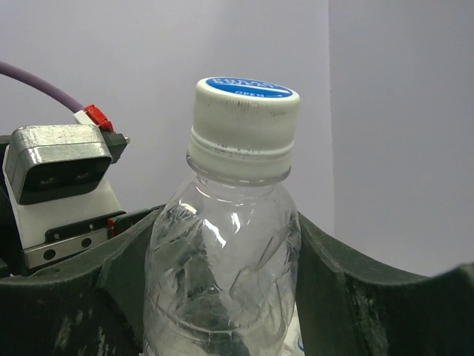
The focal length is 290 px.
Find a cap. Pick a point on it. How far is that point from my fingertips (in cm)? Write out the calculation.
Where the fingertips would meet: at (227, 218), depth ≈ 14.9 cm
Cap: at (246, 118), depth ≈ 9.0 cm
Forward = object depth - fingertip depth = 9.0 - 14.9 = -5.9 cm
Right of the fingertips ≈ 0.8 cm
Down from the fingertips ≈ -3.9 cm
Distance = √(forward² + right² + down²) = √((-5.9)² + 0.8² + (-3.9)²) = 7.1 cm
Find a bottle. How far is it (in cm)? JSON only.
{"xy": [223, 252], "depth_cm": 10.3}
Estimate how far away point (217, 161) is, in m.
0.10
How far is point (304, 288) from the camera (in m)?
0.11
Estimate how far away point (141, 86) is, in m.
0.60
